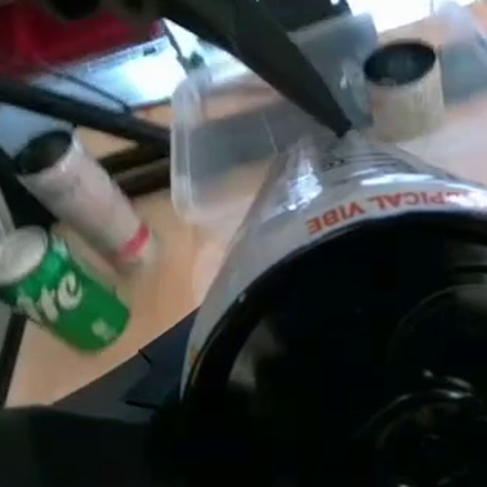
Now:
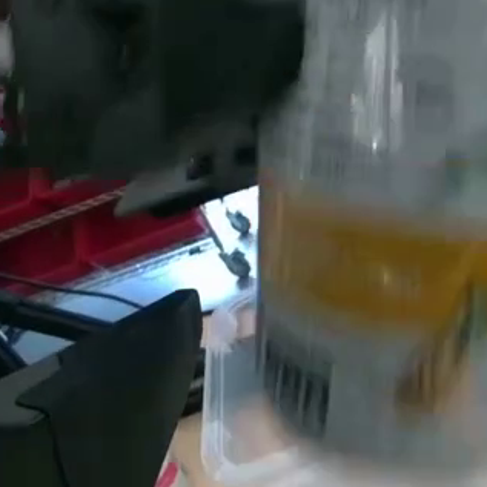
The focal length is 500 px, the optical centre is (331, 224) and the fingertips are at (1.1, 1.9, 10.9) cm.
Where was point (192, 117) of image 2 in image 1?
out of view
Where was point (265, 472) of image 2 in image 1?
[231, 212]
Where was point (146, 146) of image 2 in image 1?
out of view
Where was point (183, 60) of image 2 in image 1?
out of view
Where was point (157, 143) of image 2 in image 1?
out of view
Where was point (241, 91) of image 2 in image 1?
out of view
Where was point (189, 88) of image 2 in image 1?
out of view
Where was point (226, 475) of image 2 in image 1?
[194, 218]
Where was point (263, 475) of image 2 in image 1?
[229, 215]
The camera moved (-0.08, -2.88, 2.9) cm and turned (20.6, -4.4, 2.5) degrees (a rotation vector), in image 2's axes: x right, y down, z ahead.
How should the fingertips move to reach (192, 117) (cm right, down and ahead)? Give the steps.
Match in image 1: out of view, so can't triangulate
Depth by eye ≈ 10.0 cm
Right of the camera = (x − centre x) × depth / focal length = (192 − 331) × 10.0 / 500 = -2.8 cm
Down from the camera = (y − centre y) × depth / focal length = (117 − 224) × 10.0 / 500 = -2.1 cm
From the fingertips = (right, down, depth) − fingertips = (-2.8, -2.1, 10.0) − (1.1, 1.9, 10.9) = (-3.9, -4.0, -0.9) cm
If I closed now, would that point be between the fingertips? no
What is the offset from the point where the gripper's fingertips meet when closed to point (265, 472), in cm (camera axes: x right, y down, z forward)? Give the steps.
Match in image 1: (231, 212)
Lens distortion: small
Corrected for the turn = (231, 212) rotated by (-20.6, 4.4, -2.5) degrees = (270, 401)
Disparity in y = 401 − 472 = -71 px
Pixels from centre = 401 − 224 = 177 px
Depth = (focal length × move down − pixels from centre × move ahead) / disparity = (500 × (-2.88) − 177 × 2.9) / (-71) = (-1440 − 513.3) / (-71) = -1953.3 / (-71) = 27.5 cm
Right of the camera = (x − centre x) × depth / focal length = (265 − 331) × 27.5 / 500 = -3.6 cm
Down from the camera = (y − centre y) × depth / focal length = (472 − 224) × 27.5 / 500 = 13.6 cm
From the fingertips = (right, down, depth) − fingertips = (-3.6, 13.6, 27.5) − (1.1, 1.9, 10.9) = (-4.7, 11.7, 16.6) cm
If I closed now, would that point be between the fingertips? no
